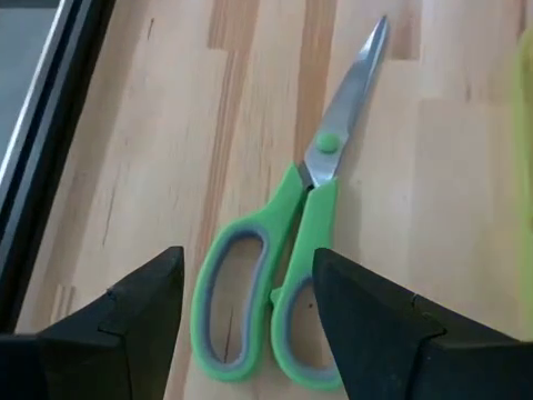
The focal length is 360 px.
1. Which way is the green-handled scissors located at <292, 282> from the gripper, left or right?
Right
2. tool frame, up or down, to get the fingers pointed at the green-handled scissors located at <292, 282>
Down
